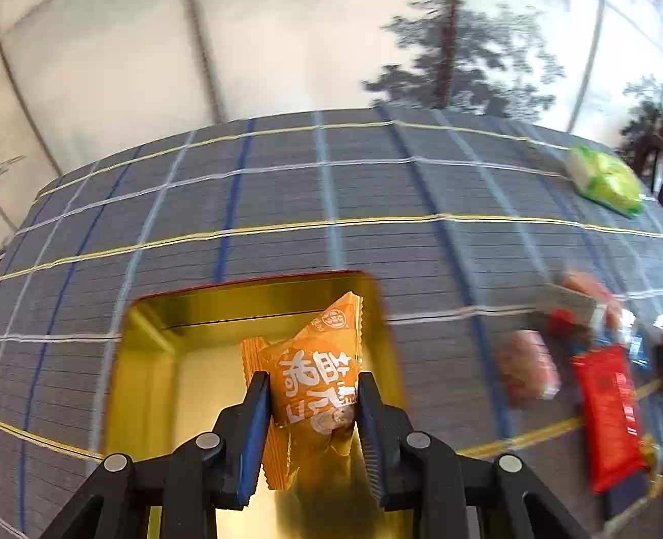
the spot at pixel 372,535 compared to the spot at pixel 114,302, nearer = spot at pixel 372,535
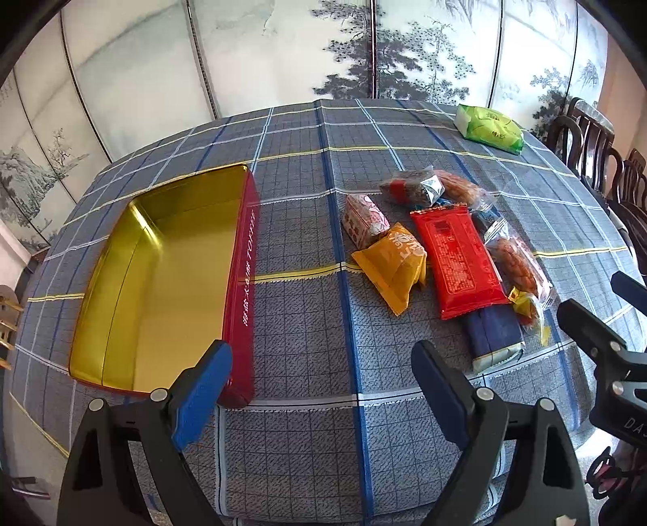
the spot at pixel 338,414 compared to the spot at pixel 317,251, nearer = spot at pixel 338,414
